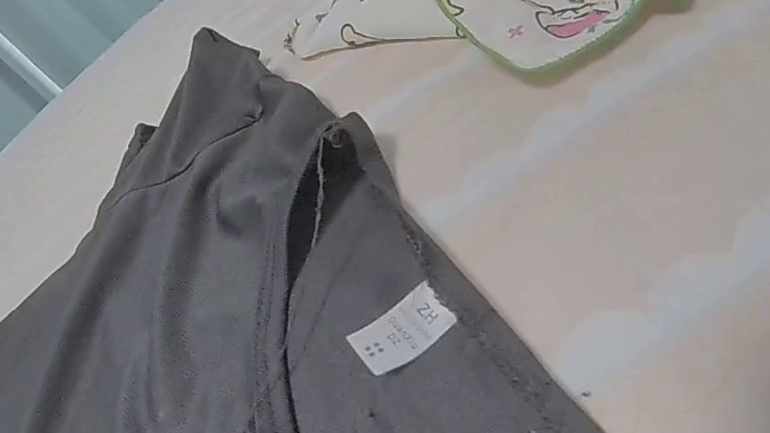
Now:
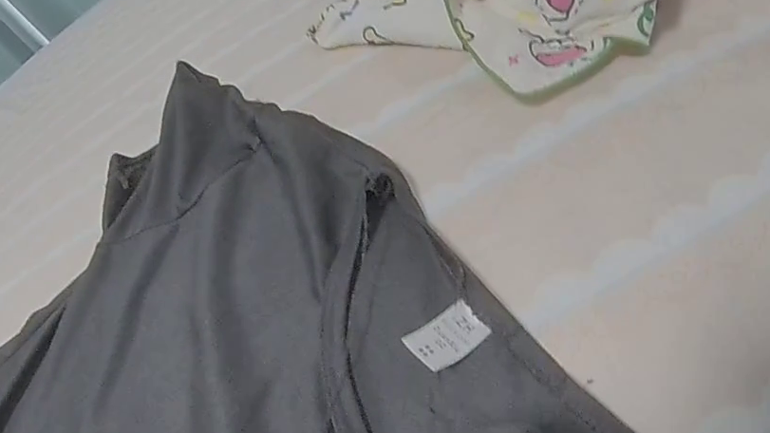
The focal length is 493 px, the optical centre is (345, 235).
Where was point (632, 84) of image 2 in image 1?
[676, 45]
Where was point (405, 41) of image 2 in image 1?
[390, 37]
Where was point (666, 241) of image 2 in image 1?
[757, 251]
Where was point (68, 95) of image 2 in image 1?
[65, 139]
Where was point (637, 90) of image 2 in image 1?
[683, 52]
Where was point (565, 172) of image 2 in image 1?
[598, 166]
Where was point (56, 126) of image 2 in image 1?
[50, 171]
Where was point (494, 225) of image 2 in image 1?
[502, 247]
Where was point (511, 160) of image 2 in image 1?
[522, 158]
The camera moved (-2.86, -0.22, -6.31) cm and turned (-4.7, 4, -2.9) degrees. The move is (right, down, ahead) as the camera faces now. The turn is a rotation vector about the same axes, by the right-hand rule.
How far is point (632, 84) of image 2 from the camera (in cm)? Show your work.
In image 1: (676, 45)
Lens distortion: too large to triangulate
Estimated depth ≈ 22.5 cm
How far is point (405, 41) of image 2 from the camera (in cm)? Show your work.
In image 1: (390, 37)
Lens distortion: too large to triangulate
Estimated depth ≈ 32.3 cm
